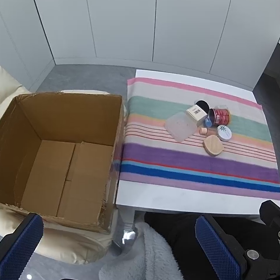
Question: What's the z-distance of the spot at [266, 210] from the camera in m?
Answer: 0.116 m

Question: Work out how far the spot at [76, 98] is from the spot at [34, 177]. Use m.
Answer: 0.293 m

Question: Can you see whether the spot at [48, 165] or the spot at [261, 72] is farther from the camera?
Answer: The spot at [261, 72]

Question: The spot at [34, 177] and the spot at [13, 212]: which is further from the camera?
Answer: The spot at [34, 177]

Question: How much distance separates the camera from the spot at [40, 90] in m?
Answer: 1.311 m

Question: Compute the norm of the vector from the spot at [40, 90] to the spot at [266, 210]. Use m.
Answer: 1.584 m

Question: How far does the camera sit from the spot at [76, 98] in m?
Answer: 0.401 m

